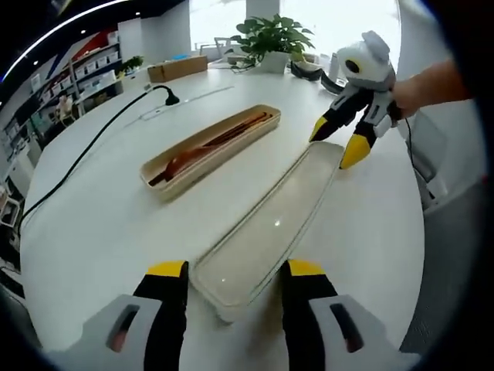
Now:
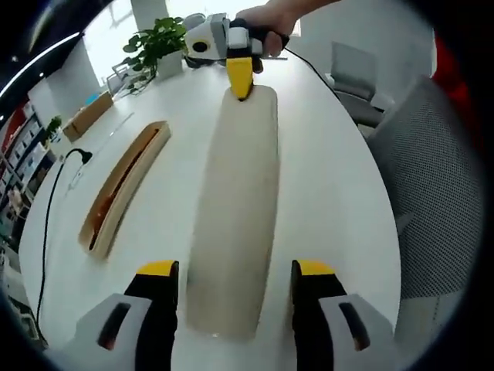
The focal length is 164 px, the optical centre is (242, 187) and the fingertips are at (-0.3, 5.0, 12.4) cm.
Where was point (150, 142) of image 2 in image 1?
[260, 122]
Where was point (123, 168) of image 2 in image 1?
[220, 130]
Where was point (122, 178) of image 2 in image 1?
[217, 139]
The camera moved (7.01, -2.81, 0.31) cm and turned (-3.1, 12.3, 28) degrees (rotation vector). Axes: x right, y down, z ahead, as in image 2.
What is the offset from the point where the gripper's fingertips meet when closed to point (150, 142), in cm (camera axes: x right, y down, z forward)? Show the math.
In image 1: (260, 122)
Lens distortion: too large to triangulate
Depth by eye ≈ 21.6 cm
Right of the camera ≈ -14.0 cm
Down from the camera ≈ -6.8 cm
From the fingertips = (right, down, depth) − fingertips = (-14.0, -6.8, 21.6) − (-0.3, 5.0, 12.4) = (-13.7, -11.8, 9.2) cm
Between the fingers? no
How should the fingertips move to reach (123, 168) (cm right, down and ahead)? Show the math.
In image 1: (220, 130)
Lens distortion: too large to triangulate
Depth by eye ≈ 20.0 cm
Right of the camera ≈ -18.1 cm
Down from the camera ≈ -2.9 cm
From the fingertips = (right, down, depth) − fingertips = (-18.1, -2.9, 20.0) − (-0.3, 5.0, 12.4) = (-17.8, -7.9, 7.6) cm
Between the fingers? no
